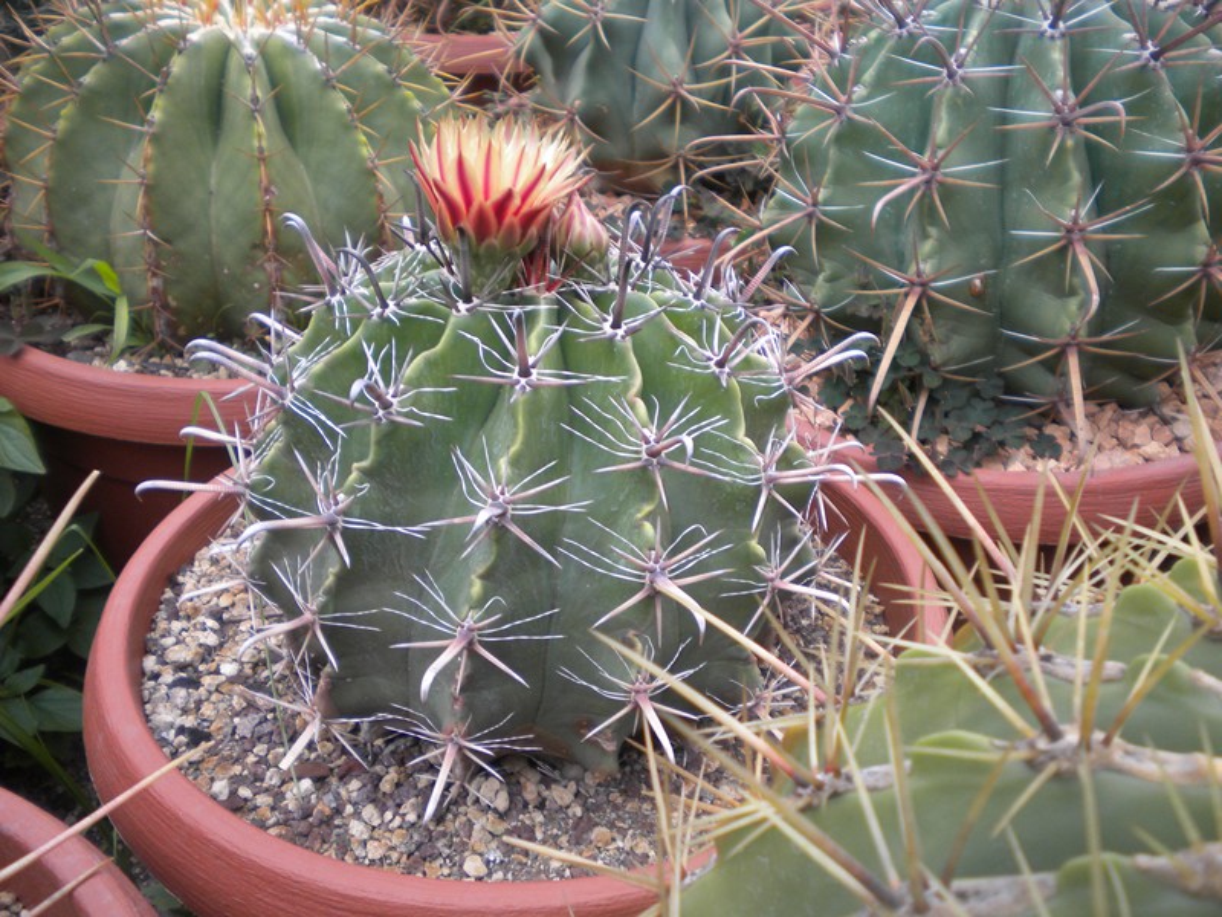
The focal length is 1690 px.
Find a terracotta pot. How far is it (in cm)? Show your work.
Position in the image: (1025, 495)
Endpoints: (799, 437), (1202, 499)
Span in pixels = √((1202 − 799)² + (499 − 437)²) = 408 px
True span ≈ 18.1 cm
Depth = focal length × true span / span in pixels = 1690 × 18.1 / 408 = 75.0 cm
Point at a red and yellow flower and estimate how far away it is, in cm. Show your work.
Position in the image: (497, 184)
Endpoints: (417, 174), (578, 188)
Span in pixels = √((578 − 417)² + (188 − 174)²) = 162 px
True span ≈ 5.1 cm
Depth = focal length × true span / span in pixels = 1690 × 5.1 / 162 = 53.2 cm
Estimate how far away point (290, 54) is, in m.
0.796
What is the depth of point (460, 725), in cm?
57.2
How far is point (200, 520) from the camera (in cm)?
72.0
